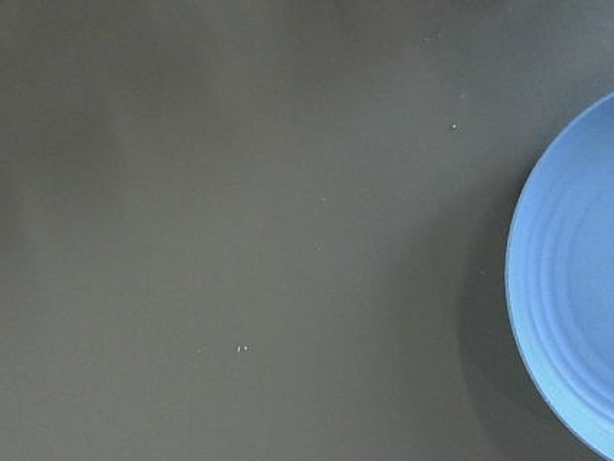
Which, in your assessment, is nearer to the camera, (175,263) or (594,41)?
(175,263)

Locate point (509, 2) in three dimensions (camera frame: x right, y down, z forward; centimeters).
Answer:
(11.7, -13.2, 39.7)

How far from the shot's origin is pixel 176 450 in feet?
1.211

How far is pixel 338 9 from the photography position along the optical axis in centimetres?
38.9

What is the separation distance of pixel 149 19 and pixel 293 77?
0.290ft

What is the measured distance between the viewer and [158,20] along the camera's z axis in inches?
15.04

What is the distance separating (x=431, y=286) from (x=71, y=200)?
0.686ft

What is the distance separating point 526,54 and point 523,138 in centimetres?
4.9

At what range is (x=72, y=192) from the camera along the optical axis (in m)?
0.373

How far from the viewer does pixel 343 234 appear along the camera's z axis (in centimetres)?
38.3

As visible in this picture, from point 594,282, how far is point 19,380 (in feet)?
1.078

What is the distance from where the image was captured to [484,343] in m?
0.386

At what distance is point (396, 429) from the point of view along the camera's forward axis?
1.241 feet

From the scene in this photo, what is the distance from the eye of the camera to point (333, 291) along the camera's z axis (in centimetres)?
38.0

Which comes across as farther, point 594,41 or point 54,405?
point 594,41

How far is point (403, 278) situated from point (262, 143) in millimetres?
111

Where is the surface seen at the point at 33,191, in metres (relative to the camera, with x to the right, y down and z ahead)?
(-0.153, -0.022, 0.372)

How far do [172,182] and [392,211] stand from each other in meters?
0.126

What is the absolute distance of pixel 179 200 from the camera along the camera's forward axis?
14.85 inches

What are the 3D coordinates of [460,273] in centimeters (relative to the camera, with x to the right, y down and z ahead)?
(8.7, 2.5, 38.7)
